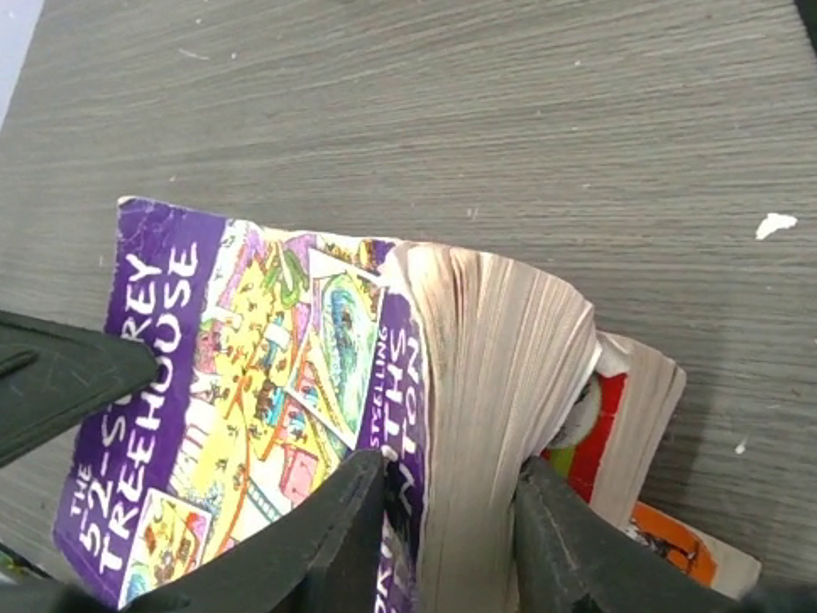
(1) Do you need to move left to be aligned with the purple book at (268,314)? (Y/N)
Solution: Y
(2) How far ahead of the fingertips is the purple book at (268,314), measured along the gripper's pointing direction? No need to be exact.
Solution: 6 centimeters
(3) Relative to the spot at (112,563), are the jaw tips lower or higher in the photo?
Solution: higher
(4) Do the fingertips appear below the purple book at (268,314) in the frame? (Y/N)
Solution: Y
